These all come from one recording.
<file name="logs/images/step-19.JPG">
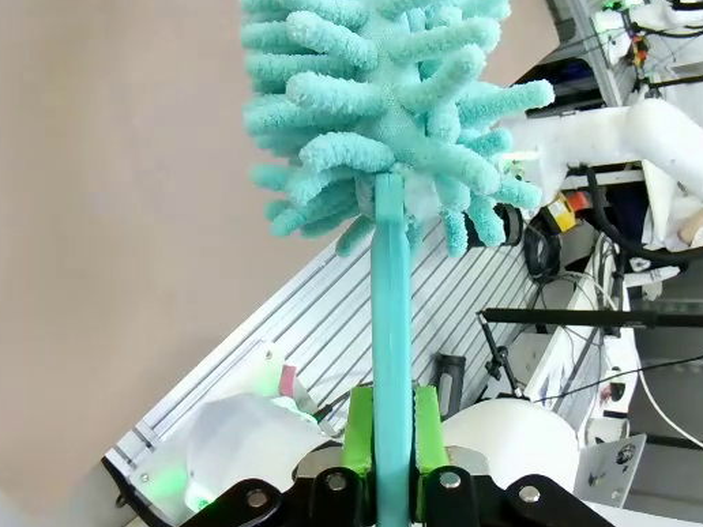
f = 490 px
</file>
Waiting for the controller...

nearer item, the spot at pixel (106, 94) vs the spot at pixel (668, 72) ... spot at pixel (106, 94)
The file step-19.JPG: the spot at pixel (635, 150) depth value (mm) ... 777
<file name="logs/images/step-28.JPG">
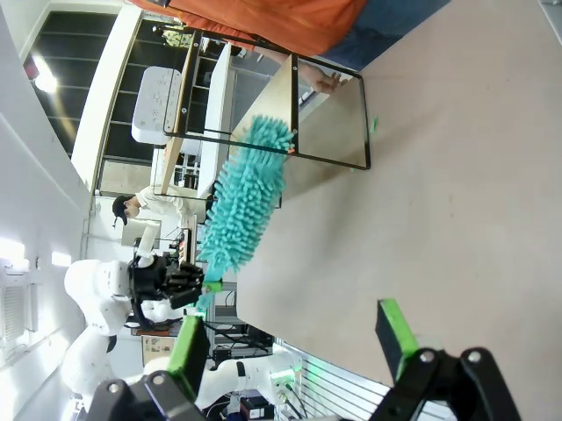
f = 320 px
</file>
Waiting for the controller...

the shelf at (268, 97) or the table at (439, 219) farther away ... shelf
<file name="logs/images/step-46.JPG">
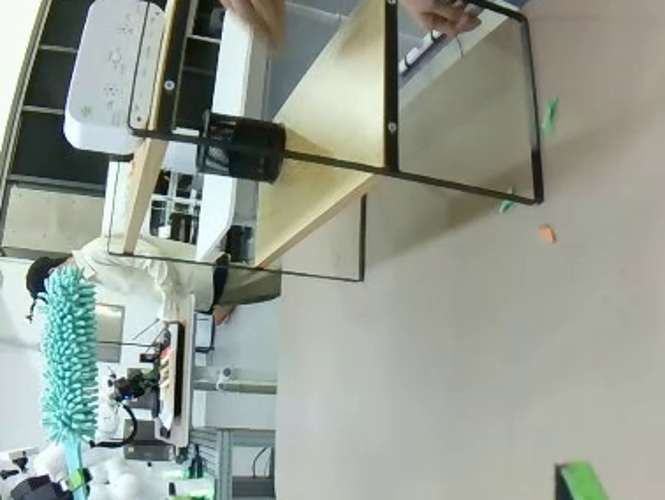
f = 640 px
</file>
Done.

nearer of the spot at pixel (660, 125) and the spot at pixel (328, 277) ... spot at pixel (660, 125)
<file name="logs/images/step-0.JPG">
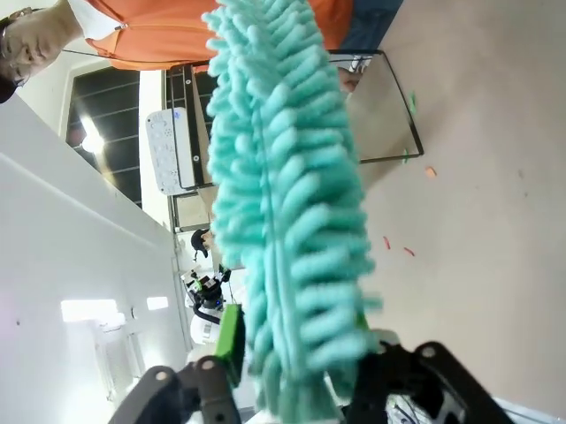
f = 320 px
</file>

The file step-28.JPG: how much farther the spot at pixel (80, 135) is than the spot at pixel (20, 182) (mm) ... 2421
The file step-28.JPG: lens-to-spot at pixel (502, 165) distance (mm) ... 310
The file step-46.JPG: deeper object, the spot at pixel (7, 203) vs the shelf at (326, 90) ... spot at pixel (7, 203)
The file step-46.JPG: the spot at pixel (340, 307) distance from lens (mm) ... 974
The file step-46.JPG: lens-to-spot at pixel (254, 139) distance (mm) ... 763
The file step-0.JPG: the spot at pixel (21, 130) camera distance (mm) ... 1703
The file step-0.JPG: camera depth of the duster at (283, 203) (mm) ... 110
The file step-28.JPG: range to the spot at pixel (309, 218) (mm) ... 748
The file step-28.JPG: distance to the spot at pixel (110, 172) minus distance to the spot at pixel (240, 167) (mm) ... 4983
